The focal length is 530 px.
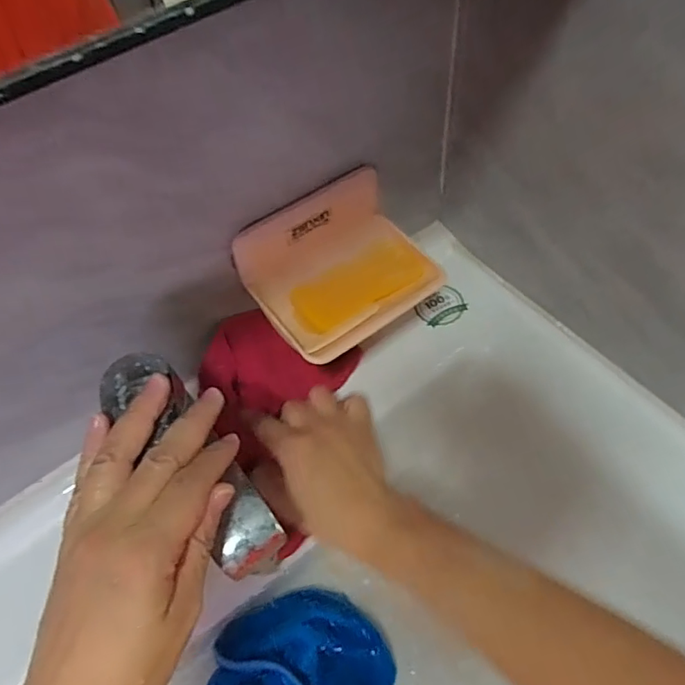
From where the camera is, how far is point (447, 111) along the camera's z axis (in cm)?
41.6

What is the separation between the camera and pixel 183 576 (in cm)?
23.6

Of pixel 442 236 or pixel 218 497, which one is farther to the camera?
pixel 442 236

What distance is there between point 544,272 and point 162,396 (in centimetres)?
31.1

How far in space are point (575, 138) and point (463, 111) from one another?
0.330 feet

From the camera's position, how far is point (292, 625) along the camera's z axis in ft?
1.41

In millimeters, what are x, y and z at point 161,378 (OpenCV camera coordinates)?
(-96, 19, 278)

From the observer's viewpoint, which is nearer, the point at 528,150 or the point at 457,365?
the point at 528,150

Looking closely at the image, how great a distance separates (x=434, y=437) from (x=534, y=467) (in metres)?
0.09

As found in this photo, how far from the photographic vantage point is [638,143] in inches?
11.91

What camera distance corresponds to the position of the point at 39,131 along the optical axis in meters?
0.26

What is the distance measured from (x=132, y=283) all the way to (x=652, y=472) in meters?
0.40

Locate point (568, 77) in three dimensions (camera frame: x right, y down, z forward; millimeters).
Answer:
(136, -159, 316)

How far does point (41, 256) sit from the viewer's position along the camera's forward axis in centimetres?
29.7

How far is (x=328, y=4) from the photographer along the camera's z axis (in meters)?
0.32

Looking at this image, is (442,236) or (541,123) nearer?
(541,123)

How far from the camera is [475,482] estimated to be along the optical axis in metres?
0.47

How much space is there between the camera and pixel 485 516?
1.536 feet

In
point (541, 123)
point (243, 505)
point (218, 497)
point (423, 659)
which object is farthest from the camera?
point (423, 659)

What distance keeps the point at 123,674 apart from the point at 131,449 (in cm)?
9.5

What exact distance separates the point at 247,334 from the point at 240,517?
0.17 m

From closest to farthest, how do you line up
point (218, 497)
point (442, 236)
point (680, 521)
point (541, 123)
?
point (218, 497) < point (541, 123) < point (680, 521) < point (442, 236)

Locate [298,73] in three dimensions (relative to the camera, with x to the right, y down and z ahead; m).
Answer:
(-0.028, -0.168, 0.329)
